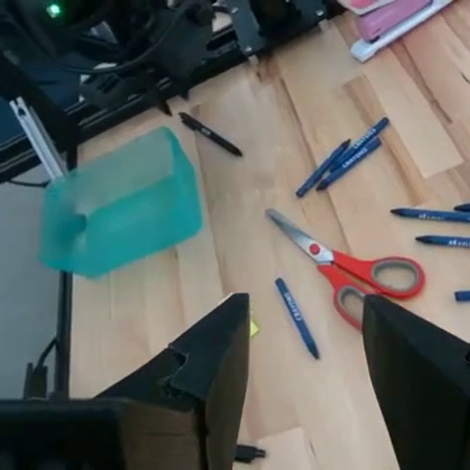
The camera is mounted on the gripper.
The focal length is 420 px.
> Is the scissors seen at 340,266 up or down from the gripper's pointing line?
down
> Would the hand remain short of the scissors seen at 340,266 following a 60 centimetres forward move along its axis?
no
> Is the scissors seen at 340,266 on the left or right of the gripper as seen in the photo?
right
